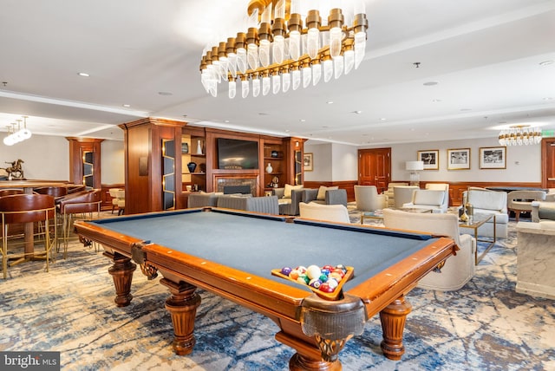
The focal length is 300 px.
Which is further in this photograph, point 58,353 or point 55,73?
point 55,73

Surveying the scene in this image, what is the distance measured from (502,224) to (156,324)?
19.4 ft

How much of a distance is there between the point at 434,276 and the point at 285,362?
200cm

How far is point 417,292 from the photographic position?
3064mm

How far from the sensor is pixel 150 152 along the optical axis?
21.1 ft

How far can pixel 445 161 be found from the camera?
11.2 m

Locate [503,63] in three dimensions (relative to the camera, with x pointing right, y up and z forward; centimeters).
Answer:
(259, 139, 343)

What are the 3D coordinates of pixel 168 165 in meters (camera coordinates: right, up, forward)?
(-2.42, 0.45, 6.67)

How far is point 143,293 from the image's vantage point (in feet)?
10.0

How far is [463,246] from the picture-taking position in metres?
3.08

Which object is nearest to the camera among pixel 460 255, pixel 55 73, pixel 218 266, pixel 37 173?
pixel 218 266

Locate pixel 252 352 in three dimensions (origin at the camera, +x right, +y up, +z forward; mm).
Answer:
(-167, -1125, 2021)

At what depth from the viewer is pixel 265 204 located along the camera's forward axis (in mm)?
6266

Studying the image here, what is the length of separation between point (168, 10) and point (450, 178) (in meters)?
11.4

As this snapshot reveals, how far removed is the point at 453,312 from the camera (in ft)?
8.46

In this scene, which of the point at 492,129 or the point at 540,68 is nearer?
the point at 540,68

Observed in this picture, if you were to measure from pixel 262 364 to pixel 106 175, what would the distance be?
1056cm

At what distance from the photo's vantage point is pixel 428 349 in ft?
6.65

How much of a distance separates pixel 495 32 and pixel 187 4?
2.51m

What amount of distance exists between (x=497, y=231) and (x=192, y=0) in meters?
6.09

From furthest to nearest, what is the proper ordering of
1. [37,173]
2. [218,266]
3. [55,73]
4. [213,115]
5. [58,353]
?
[37,173] > [213,115] > [55,73] > [58,353] > [218,266]

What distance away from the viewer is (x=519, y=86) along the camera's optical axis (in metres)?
4.34

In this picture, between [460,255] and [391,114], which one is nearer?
[460,255]
